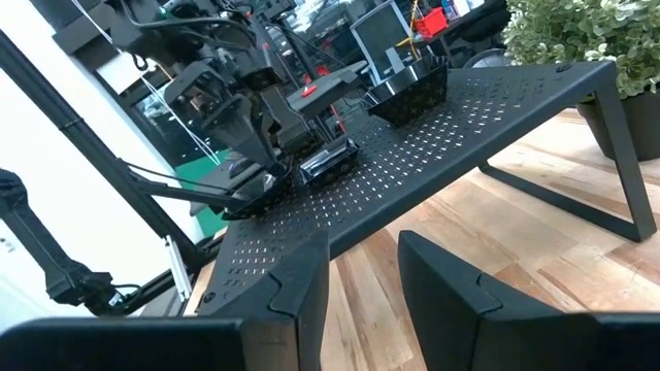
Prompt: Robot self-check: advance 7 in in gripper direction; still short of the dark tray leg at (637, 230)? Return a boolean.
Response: False

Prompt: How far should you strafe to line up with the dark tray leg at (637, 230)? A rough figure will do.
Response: About 23 cm to the right, I think.

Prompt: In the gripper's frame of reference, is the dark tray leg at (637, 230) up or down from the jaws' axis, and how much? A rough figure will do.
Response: It's 7 cm down.

